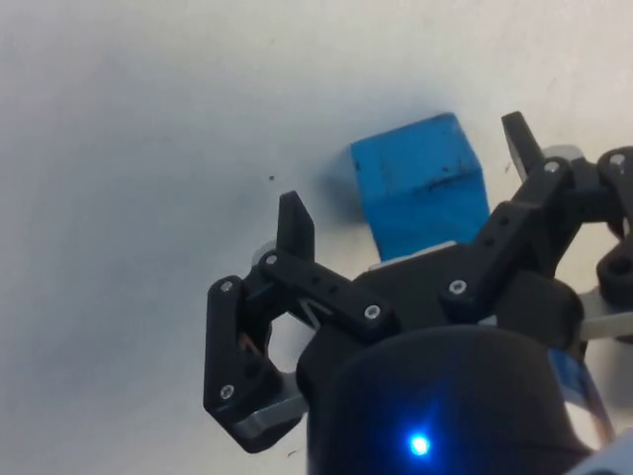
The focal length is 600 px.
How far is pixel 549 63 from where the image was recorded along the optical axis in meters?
0.26

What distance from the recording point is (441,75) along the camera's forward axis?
264 mm

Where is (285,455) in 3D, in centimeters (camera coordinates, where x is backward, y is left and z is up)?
(-42.6, 2.3, -14.6)

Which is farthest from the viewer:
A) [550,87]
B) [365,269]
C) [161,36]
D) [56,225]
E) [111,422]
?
[111,422]

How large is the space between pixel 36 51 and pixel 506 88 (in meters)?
0.20

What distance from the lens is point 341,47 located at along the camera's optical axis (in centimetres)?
25.4

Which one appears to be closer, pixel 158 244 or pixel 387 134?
pixel 387 134

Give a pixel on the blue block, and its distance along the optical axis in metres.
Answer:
[420, 182], 0.243 metres

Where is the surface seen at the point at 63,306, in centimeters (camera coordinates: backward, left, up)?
(-33.1, 13.9, -3.2)

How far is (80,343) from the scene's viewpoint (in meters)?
0.35

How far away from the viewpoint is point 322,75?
261 mm

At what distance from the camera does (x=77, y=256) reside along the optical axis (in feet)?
1.02

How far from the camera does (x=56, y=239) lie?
30.4 cm

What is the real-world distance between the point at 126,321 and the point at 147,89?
140 mm

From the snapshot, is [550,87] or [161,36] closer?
[161,36]

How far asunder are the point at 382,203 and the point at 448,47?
7.4cm

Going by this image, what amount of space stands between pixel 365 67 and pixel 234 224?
10.1 centimetres

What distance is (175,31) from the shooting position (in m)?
0.25
